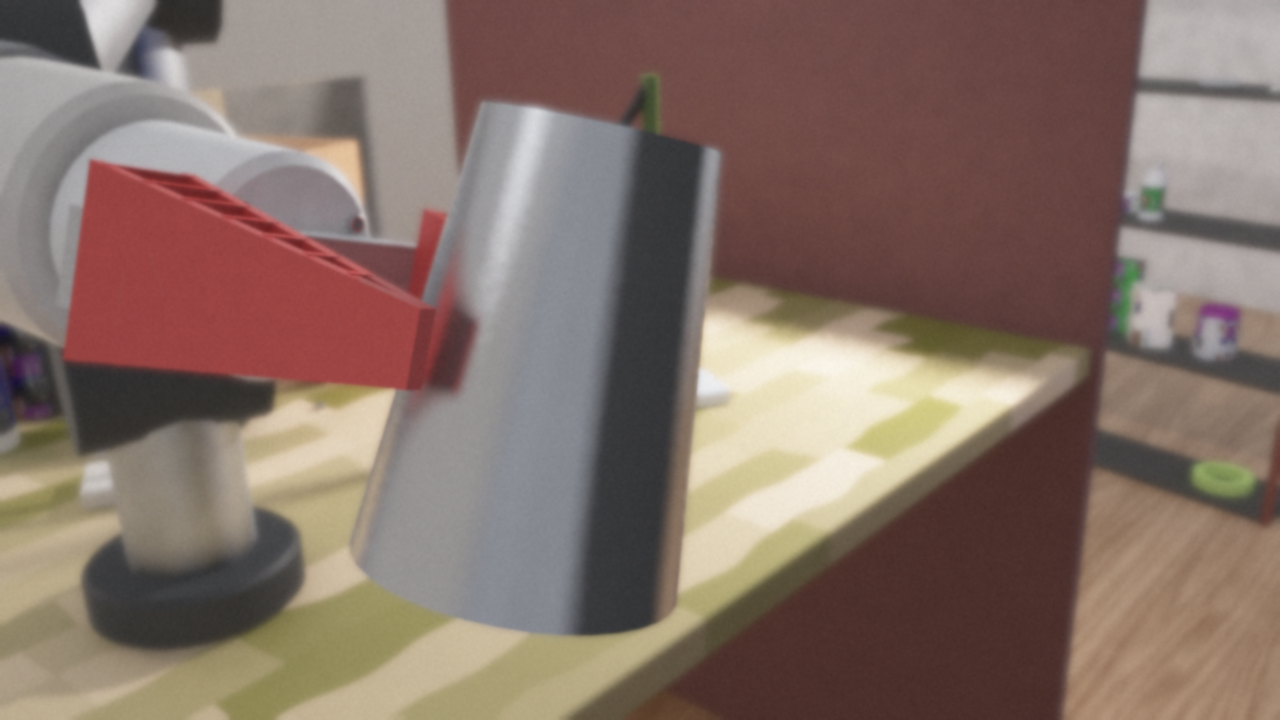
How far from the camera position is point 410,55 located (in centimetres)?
443.7

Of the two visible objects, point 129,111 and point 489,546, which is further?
point 129,111

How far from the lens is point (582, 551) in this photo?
0.197m

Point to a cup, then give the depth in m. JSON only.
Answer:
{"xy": [552, 383], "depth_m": 0.193}

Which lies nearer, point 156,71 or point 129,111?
point 129,111

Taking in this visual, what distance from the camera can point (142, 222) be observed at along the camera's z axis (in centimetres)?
20.7

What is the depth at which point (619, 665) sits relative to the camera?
65.9 centimetres

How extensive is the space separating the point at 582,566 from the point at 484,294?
0.051 metres

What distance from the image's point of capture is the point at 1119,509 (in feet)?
7.576

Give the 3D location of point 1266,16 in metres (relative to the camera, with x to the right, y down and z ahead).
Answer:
(1.889, -1.036, 3.386)

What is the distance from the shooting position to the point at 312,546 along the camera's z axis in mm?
807

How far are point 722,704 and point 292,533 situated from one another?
1.079 metres

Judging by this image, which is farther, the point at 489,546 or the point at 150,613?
the point at 150,613

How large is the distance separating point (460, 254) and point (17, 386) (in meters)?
0.994

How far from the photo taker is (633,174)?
19.4 centimetres

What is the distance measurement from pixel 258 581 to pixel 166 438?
106 mm

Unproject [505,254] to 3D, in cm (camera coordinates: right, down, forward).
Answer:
(-2.3, -1.8, 19.5)

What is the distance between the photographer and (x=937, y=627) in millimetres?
1393
